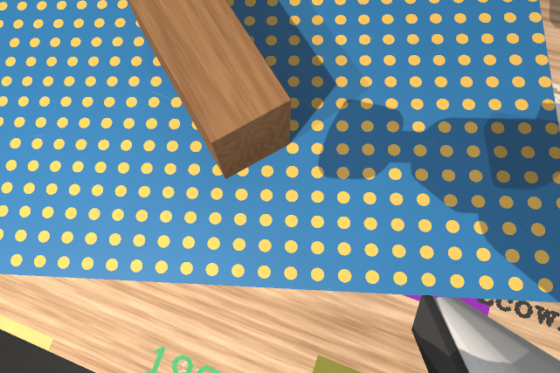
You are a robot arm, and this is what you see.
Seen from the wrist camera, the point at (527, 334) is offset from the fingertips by 18.4 centimetres to the right.
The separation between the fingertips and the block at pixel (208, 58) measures 21.0 centimetres.
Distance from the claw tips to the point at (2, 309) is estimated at 28.1 centimetres.
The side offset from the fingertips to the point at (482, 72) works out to 18.4 centimetres to the right.
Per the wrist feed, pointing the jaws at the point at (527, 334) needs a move down.
